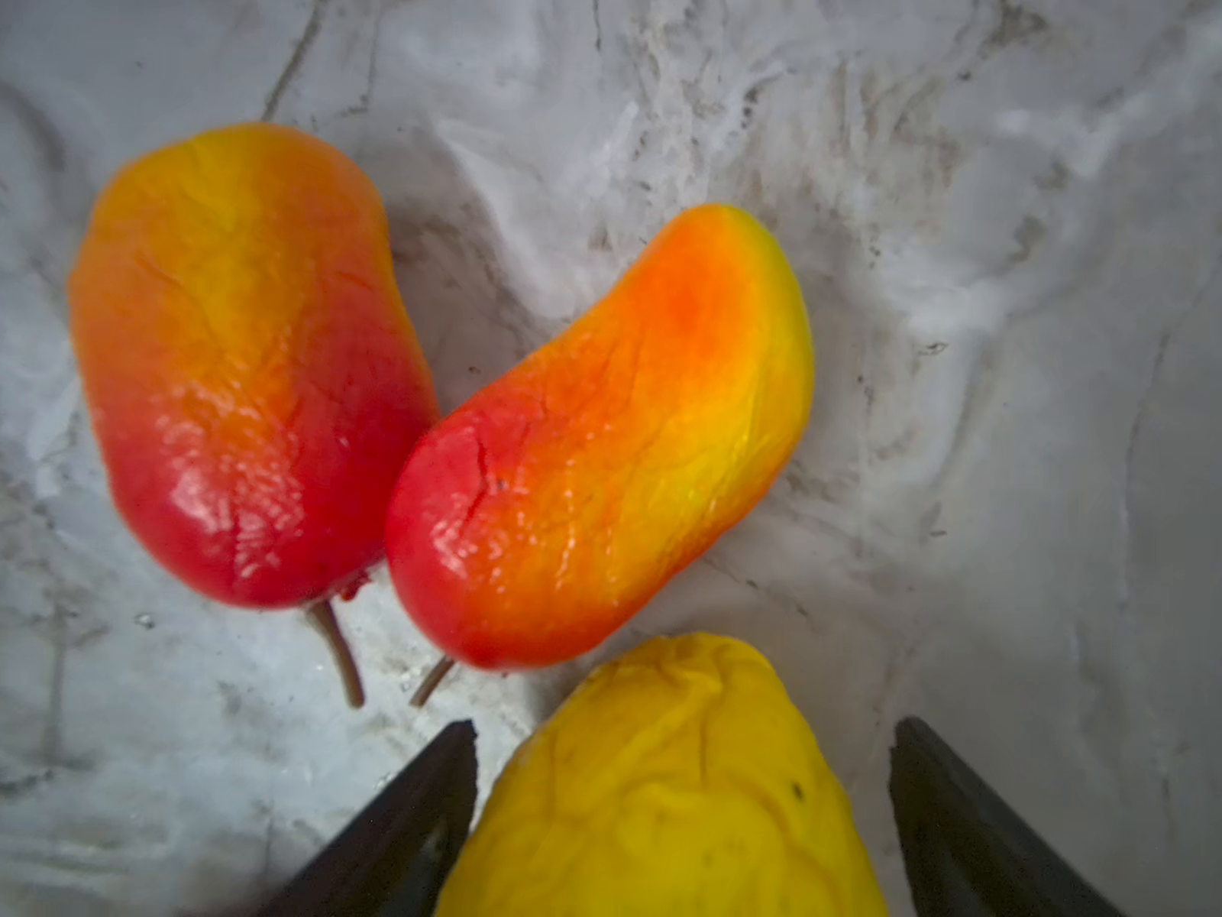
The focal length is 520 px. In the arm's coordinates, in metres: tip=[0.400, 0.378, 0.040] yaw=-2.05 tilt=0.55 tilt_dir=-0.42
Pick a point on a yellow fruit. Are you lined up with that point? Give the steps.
Yellow fruit: pixel (668, 804)
Going straight down, the gripper lands at: (681, 747)
Offset right in the image: about -0.001 m
Offset up in the image: about 0.008 m (as if seen from straight overhead; perspective puts the point's pixel below the landing spot)
Image right, in the arm's axes = (cos(yaw), sin(yaw)) = (cos(-2.05), sin(-2.05)) = (-0.461, -0.887)
Image up, in the arm's axes = (-sin(yaw), cos(yaw)) = (0.887, -0.461)
Move = offset right * image right + offset up * image up = -0.001 * (-0.461, -0.887) + 0.008 * (0.887, -0.461) = (0.008, -0.003) m
New position = tip + move = (0.400, 0.378) + (0.008, -0.003) = (0.408, 0.375) m
Length of the move = sqrt(0.008^2 + (-0.003)^2) = 0.009 m
Lined up (within 0.02 m)? 0.009 < 0.02, so yes
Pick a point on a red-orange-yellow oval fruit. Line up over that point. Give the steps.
Red-orange-yellow oval fruit: pixel (592, 469)
Going straight down, the gripper lands at: (681, 747)
Offset right in the image: about -0.011 m
Offset up in the image: about 0.046 m
Image right, in the arm's axes = (cos(yaw), sin(yaw)) = (cos(-2.05), sin(-2.05)) = (-0.461, -0.887)
Image up, in the arm's axes = (-sin(yaw), cos(yaw)) = (0.887, -0.461)
Move = offset right * image right + offset up * image up = -0.011 * (-0.461, -0.887) + 0.046 * (0.887, -0.461) = (0.046, -0.011) m
New position = tip + move = (0.400, 0.378) + (0.046, -0.011) = (0.446, 0.367) m
Length of the move = sqrt(0.046^2 + (-0.011)^2) = 0.047 m
Lined up already (within 0.02 m)? 0.047 >= 0.02, so no
